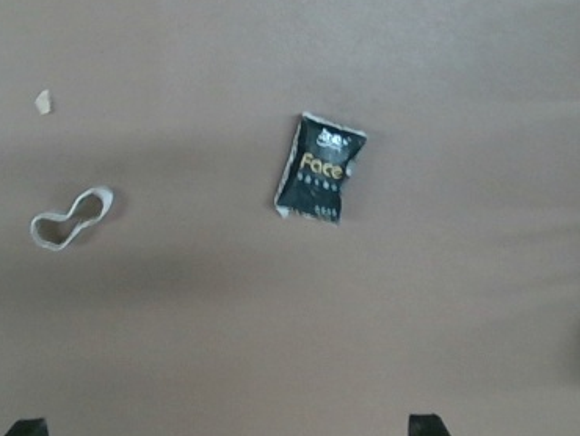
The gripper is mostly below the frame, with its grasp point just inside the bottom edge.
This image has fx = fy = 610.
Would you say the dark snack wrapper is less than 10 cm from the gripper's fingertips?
nope
